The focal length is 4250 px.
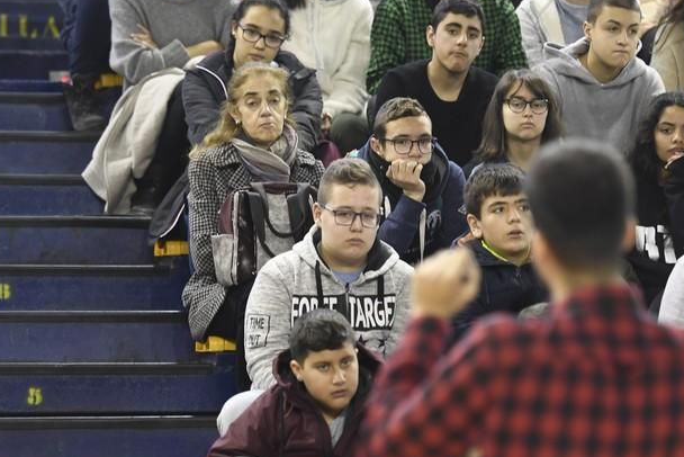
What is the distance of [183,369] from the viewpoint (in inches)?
523

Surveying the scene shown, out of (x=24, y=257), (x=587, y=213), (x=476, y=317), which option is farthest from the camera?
(x=24, y=257)

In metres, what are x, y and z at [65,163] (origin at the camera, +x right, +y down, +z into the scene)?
(-1.00, -0.24, 15.48)

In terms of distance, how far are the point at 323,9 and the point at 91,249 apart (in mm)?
1515

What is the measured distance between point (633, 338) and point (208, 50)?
30.2 feet

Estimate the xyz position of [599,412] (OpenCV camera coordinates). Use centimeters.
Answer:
(38, 27, 622)

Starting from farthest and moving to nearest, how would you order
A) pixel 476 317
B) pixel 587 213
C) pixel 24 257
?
1. pixel 24 257
2. pixel 476 317
3. pixel 587 213

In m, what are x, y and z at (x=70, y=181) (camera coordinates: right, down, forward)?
(-0.97, -0.17, 15.16)

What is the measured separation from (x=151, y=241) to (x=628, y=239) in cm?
772

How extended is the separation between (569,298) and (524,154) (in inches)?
294

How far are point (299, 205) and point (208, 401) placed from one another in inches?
28.9

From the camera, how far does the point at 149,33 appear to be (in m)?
15.3

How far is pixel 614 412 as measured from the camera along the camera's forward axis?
20.4 feet

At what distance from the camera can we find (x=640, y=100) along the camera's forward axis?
14600 millimetres

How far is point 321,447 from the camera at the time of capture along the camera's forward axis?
435 inches

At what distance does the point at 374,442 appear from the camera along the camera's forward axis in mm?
6355

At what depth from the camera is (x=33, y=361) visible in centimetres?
1354

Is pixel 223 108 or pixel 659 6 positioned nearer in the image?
pixel 223 108

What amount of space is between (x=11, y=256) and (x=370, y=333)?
2780 mm

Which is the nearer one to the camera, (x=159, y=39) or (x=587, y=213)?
(x=587, y=213)

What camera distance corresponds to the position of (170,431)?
12809mm

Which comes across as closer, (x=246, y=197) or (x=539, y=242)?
(x=539, y=242)

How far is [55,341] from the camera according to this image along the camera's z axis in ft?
44.7
